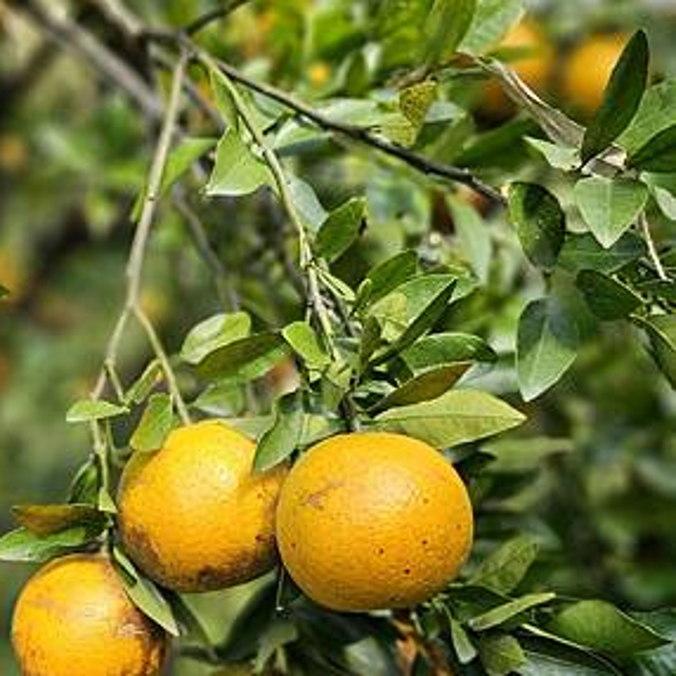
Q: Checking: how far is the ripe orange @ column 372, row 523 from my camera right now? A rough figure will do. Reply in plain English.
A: I'd say 69cm.
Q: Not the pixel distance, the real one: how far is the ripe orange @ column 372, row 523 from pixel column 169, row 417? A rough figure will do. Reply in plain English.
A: Estimated: 10cm.
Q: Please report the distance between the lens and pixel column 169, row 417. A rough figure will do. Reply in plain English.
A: The depth is 75cm.
